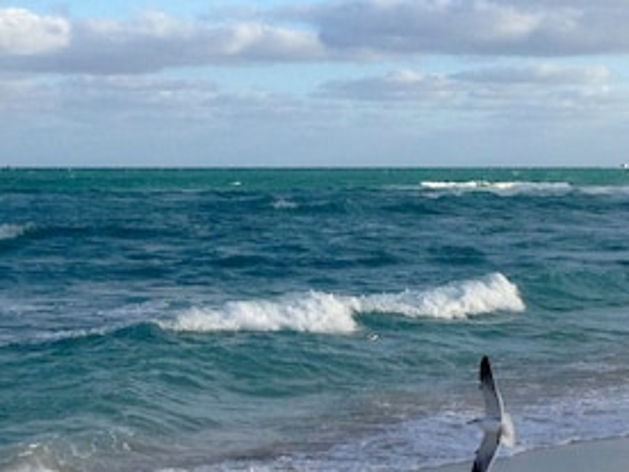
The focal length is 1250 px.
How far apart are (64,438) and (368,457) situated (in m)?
2.92

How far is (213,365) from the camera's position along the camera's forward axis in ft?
53.3

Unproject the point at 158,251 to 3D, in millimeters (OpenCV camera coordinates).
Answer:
(-4035, 403, 33033)

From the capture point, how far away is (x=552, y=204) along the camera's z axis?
59.0 m

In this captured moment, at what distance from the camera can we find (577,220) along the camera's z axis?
154 feet

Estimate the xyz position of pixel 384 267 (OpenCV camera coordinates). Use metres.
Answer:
(1.62, 0.74, 29.08)

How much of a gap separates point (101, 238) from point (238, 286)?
1278cm

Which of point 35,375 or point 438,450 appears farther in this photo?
point 35,375

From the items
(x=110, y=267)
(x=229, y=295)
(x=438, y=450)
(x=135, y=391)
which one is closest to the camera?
(x=438, y=450)

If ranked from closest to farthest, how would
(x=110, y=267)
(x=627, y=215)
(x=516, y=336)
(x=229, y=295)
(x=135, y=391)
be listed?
(x=135, y=391) → (x=516, y=336) → (x=229, y=295) → (x=110, y=267) → (x=627, y=215)

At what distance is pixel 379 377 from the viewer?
52.5 feet

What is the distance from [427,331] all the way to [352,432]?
702 cm

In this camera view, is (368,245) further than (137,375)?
Yes

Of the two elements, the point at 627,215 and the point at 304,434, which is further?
the point at 627,215

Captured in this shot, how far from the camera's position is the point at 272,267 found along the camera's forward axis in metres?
28.9

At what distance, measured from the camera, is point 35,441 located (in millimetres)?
12174

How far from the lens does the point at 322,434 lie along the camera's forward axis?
1270cm

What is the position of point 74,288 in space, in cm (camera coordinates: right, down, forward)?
(-478, 103, 2558)

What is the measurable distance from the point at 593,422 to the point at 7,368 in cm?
717

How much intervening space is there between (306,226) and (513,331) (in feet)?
71.7

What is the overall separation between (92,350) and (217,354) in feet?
5.35

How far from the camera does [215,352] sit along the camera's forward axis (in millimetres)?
17013

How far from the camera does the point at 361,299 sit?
2183cm
